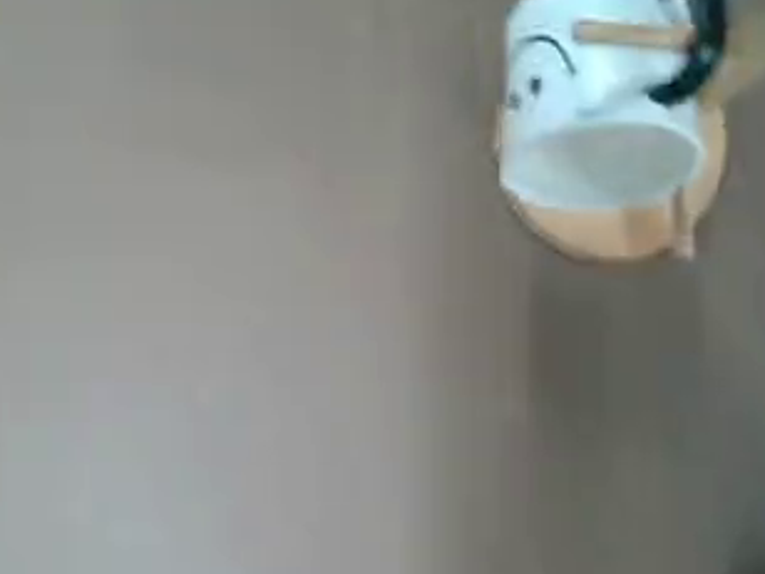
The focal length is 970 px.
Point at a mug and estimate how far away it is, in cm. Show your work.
Location: (599, 120)
Opposite edges: (507, 80), (698, 91)
Apparent span = √((698 - 507)² + (91 - 80)²) = 191 px
Physical span ≈ 9.1 cm
Distance from the camera = focal length × physical span / apparent span = 970 × 9.1 / 191 = 46.2 cm
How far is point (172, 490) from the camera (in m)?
0.650
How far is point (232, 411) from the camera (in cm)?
64.7
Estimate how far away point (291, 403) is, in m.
0.648
